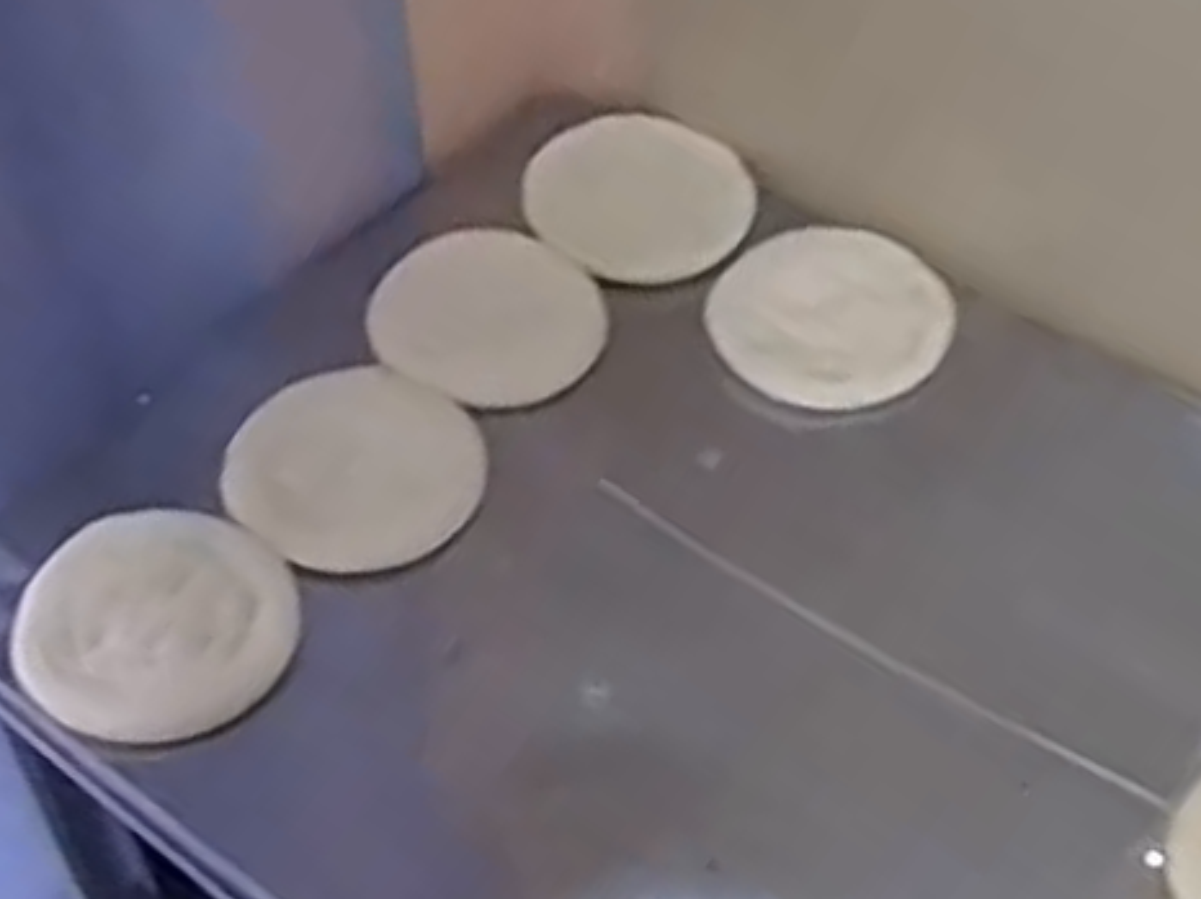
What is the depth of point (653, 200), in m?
1.153
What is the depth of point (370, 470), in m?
1.024
